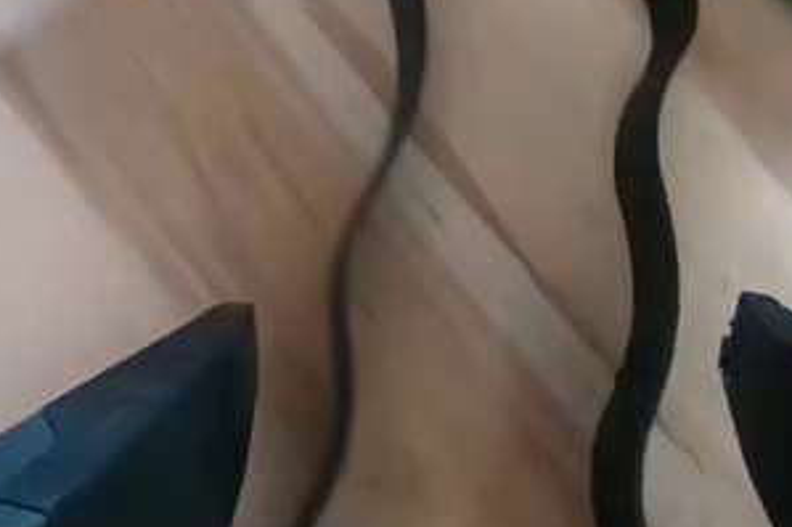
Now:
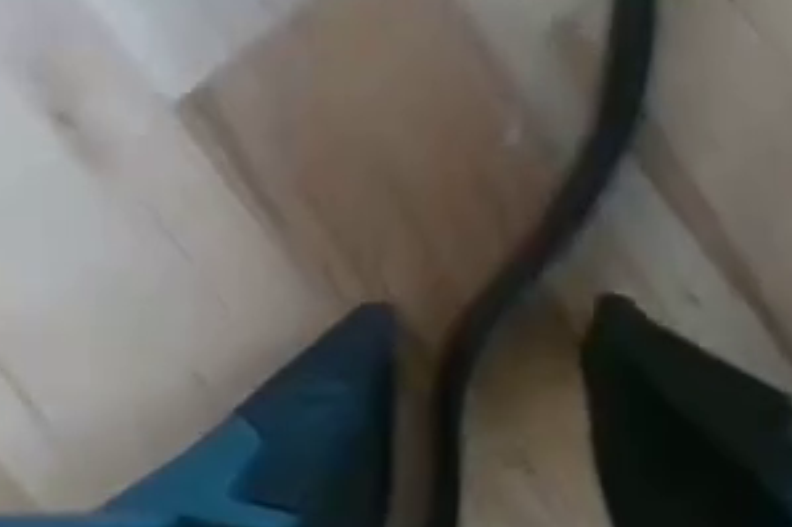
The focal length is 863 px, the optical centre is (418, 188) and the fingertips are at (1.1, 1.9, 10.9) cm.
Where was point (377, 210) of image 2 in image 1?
[160, 150]
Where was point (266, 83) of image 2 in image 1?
[63, 43]
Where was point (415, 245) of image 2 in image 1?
[194, 179]
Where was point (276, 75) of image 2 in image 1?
[73, 36]
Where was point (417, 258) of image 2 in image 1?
[197, 190]
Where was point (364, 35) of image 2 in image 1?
[148, 4]
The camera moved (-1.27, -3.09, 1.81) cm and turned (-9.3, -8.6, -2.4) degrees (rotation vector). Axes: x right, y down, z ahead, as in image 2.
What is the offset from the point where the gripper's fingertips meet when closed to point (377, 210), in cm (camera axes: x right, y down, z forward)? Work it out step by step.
Same point in image 1: (160, 150)
Lens distortion: small
Without the rotation = (160, 150) rotated by (9.3, 8.6, 2.4) degrees = (297, 3)
Disparity in y = 3 − 210 = -207 px
Pixels from centre = 3 − 188 = -185 px
Depth = (focal length × move down − pixels from centre × move ahead) ÷ disparity = (863 × (-3.09) − (-185) × 1.81) ÷ (-207) = (-2666.67 − (-334.85)) ÷ (-207) = -2331.82 ÷ (-207) = 11.3 cm
Right of the camera = (x − centre x) × depth ÷ focal length = (377 − 418) × 11.3 ÷ 863 = -0.5 cm
Down from the camera = (y − centre y) × depth ÷ focal length = (210 − 188) × 11.3 ÷ 863 = 0.3 cm
From the fingertips = (right, down, depth) − fingertips = (-0.5, 0.3, 11.3) − (1.1, 1.9, 10.9) = (-1.6, -1.6, 0.4) cm
Would closing now pinch that exact spot? maybe
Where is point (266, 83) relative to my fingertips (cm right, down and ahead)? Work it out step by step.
Same point in image 1: (63, 43)
Lens distortion: small
Without the rotation = (63, 43) rotated by (9.3, 8.6, 2.4) degrees = (205, -108)
Disparity in y = -108 − 83 = -191 px
Pixels from centre = -108 − 188 = -296 px
Depth = (focal length × move down − pixels from centre × move ahead) ÷ disparity = (863 × (-3.09) − (-296) × 1.81) ÷ (-191) = (-2666.67 − (-535.76)) ÷ (-191) = -2130.91 ÷ (-191) = 11.2 cm
Right of the camera = (x − centre x) × depth ÷ focal length = (266 − 418) × 11.2 ÷ 863 = -2.0 cm
Down from the camera = (y − centre y) × depth ÷ focal length = (83 − 188) × 11.2 ÷ 863 = -1.4 cm
From the fingertips = (right, down, depth) − fingertips = (-2.0, -1.4, 11.2) − (1.1, 1.9, 10.9) = (-3.1, -3.3, 0.3) cm
Would closing now pinch that exact spot? no
